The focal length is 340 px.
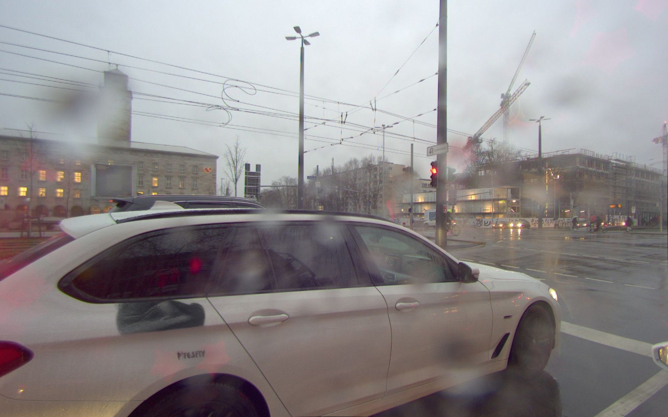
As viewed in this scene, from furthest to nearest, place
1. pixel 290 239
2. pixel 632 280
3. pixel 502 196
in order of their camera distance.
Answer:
pixel 502 196
pixel 632 280
pixel 290 239

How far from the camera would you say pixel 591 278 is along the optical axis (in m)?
7.56

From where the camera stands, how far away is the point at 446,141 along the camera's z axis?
1427 centimetres

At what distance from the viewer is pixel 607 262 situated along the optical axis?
10038 mm

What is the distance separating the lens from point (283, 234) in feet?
7.24

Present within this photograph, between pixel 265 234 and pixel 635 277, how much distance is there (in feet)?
29.4

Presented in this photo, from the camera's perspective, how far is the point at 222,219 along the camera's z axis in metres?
2.00

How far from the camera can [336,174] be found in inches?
921

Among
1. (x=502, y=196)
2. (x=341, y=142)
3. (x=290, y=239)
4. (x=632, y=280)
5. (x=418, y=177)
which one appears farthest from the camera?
(x=502, y=196)

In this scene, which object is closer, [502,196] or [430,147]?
[430,147]

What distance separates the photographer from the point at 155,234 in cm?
184

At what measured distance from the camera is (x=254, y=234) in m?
2.09

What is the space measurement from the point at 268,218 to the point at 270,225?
1.8 inches

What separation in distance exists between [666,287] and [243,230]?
8.77m

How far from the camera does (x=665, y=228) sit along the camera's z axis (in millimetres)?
31533

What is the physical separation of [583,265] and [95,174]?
53703 millimetres

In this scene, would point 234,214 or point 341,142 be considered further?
point 341,142

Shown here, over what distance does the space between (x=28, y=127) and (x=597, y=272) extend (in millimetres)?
23108

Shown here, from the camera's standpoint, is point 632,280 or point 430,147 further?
point 430,147

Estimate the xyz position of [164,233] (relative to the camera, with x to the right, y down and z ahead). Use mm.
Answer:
(-933, 118, 1856)

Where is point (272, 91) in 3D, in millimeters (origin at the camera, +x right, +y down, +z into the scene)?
(-366, -663, 1968)

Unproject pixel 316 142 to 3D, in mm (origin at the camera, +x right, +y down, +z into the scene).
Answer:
(-1343, -4448, 23107)

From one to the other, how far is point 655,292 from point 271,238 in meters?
7.94
